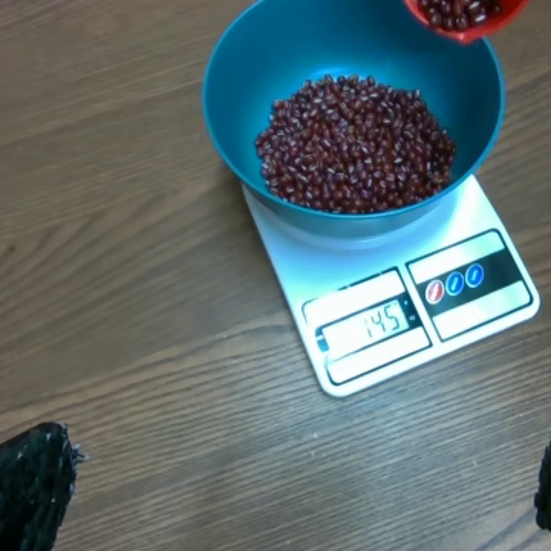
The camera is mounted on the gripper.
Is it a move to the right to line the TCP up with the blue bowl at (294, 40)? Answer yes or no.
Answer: No.
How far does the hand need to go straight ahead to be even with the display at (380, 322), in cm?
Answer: Roughly 20.0 cm.
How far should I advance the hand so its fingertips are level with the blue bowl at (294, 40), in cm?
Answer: Roughly 29.3 cm.
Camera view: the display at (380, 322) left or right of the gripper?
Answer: Right.
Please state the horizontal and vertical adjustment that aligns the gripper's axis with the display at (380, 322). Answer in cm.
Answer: Right: 4.1 cm, down: 9.2 cm.
